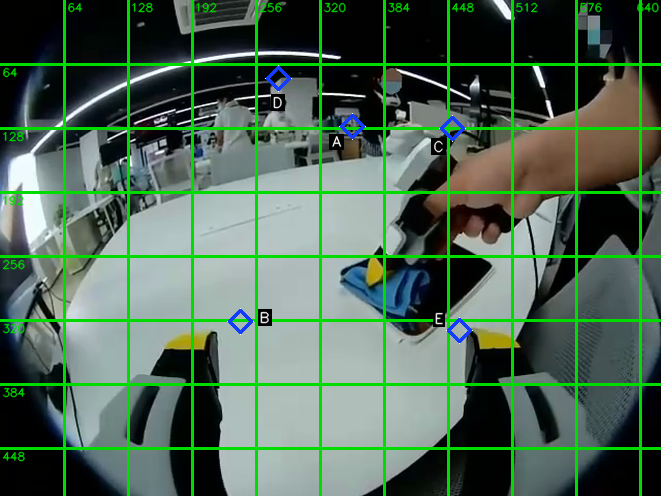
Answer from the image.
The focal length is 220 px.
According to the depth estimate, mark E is 0.242 m from the camera.
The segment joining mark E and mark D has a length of 6.246 m.
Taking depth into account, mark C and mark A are 3.900 m apart.
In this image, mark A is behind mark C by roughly 3.295 m.
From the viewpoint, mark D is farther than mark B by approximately 3.888 m.
